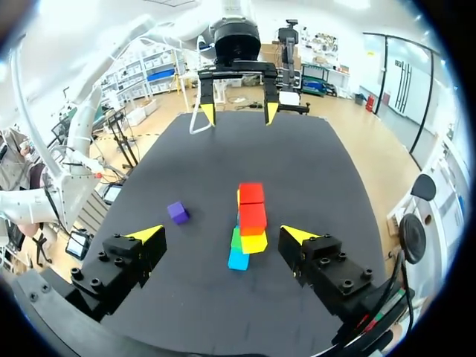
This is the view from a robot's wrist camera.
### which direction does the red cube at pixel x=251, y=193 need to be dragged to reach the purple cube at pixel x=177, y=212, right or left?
left

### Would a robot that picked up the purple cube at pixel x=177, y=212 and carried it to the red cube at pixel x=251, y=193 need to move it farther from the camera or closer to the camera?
closer

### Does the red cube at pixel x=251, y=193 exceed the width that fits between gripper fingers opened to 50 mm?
No.

